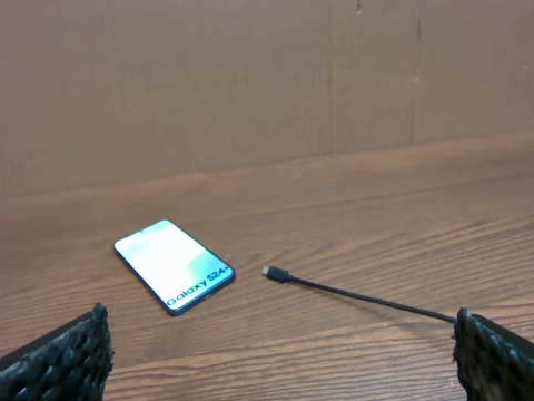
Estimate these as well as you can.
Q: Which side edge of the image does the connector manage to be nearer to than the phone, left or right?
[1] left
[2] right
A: [2]
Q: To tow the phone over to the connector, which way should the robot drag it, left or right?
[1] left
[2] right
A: [2]
